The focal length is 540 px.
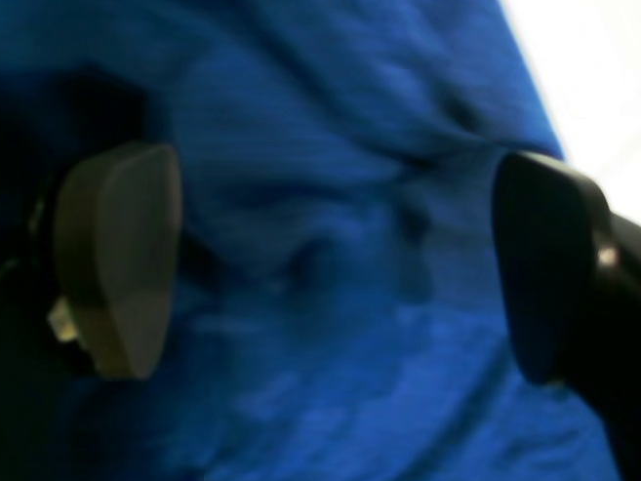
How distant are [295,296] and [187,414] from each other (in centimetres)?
5.1

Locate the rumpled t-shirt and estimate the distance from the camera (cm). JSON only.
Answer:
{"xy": [309, 58], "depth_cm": 13.4}

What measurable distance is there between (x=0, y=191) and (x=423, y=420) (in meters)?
0.15

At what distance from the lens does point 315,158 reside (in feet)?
0.46

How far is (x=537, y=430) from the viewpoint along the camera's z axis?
8.02 inches

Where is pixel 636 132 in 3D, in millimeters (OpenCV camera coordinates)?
(102, -35, 169)

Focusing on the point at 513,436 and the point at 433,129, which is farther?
the point at 513,436

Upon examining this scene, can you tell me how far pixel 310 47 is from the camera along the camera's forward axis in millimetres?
134

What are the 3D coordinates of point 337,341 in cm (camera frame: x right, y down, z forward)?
(0.5, 3.2, 16.9)

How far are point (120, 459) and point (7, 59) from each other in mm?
119

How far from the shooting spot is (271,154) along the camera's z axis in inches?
5.17

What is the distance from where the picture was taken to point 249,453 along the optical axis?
0.18m

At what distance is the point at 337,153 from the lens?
144 millimetres

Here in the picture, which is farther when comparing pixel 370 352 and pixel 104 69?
pixel 370 352

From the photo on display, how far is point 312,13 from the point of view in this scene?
0.430 ft

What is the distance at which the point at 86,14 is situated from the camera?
0.12 metres

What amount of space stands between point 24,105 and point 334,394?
0.12 m
